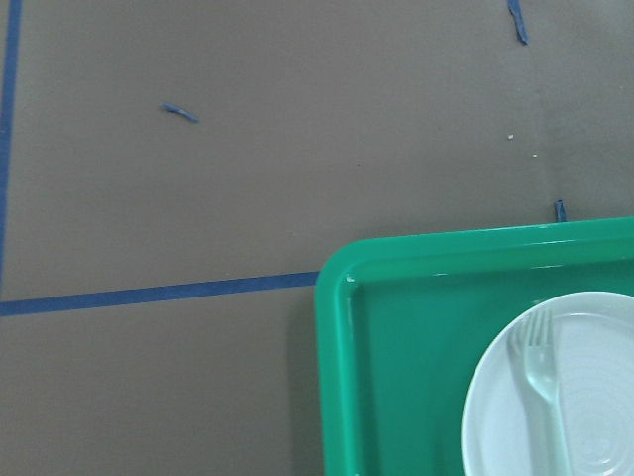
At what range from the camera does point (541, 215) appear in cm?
31.2

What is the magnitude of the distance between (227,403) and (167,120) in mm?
194

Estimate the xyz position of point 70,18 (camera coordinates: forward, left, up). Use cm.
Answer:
(33.7, 18.1, 16.3)

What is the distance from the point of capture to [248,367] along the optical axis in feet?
0.940

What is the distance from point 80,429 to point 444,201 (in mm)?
272

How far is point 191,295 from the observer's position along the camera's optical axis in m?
0.297

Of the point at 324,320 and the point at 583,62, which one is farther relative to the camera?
the point at 583,62

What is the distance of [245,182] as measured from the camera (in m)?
0.313

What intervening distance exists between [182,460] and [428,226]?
21.2 cm

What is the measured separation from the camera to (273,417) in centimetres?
28.0

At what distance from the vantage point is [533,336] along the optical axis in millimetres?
281

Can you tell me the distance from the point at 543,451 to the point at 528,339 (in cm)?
6.5

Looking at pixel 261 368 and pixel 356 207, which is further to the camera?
pixel 356 207

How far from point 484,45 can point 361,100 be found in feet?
0.344

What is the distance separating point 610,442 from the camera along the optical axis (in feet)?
0.903

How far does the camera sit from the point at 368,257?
277 mm

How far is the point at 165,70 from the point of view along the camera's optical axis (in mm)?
330

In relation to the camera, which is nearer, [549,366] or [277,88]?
[549,366]

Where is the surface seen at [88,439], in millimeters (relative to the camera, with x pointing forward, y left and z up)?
(277, 138, -121)

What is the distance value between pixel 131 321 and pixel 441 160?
0.232 meters

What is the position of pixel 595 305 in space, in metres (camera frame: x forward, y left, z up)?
(0.284, -0.172, -0.041)
